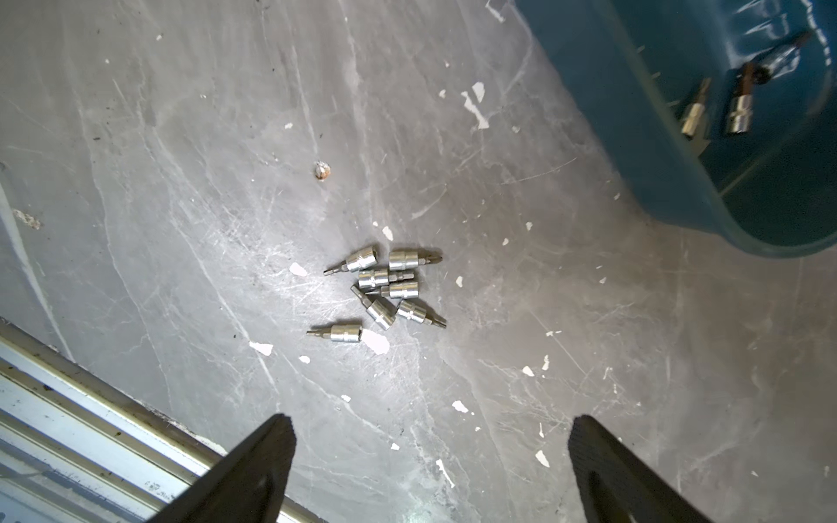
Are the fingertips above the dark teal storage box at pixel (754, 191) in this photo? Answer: no
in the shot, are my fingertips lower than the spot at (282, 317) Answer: yes
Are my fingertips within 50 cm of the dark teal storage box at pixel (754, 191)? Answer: yes
